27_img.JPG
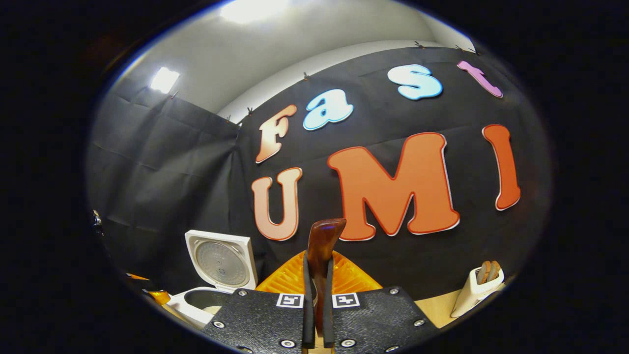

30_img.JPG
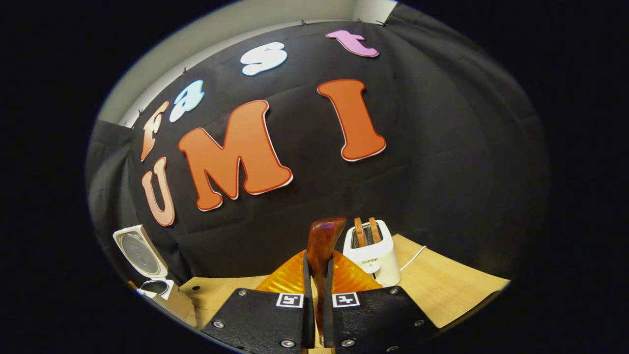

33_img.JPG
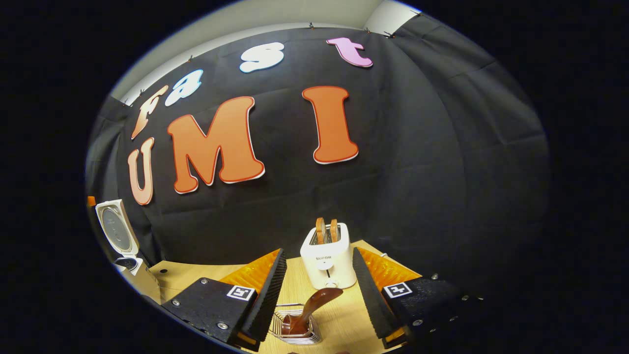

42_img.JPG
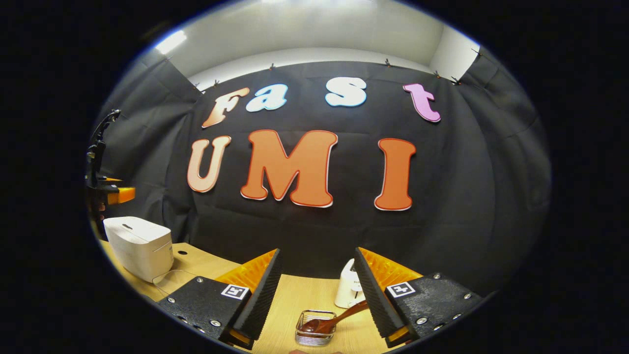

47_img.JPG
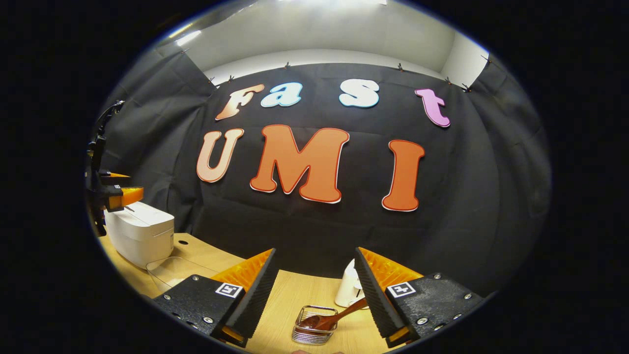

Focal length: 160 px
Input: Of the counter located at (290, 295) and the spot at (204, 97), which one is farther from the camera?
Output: the spot at (204, 97)
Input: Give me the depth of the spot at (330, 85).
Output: approx. 69.9 cm
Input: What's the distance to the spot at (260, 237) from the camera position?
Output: approx. 60.1 cm
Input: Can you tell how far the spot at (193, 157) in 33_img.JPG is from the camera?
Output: approx. 41.0 cm
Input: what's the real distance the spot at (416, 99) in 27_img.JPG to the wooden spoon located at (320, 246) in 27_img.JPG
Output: approx. 57.8 cm
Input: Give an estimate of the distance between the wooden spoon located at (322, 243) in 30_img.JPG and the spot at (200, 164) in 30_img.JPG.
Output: approx. 49.7 cm
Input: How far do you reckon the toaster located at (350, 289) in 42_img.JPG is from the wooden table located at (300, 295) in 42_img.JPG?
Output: approx. 22.6 cm
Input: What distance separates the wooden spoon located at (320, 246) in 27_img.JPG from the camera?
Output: approx. 10.6 cm
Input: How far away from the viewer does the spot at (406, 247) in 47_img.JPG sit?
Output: approx. 51.3 cm
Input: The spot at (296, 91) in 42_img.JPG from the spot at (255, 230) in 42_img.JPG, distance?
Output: approx. 78.2 cm
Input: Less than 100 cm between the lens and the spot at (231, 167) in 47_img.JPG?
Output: yes
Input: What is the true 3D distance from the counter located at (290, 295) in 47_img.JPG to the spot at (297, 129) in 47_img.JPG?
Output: approx. 73.3 cm
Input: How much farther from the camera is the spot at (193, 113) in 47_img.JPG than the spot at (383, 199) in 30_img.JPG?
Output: 31.2 cm
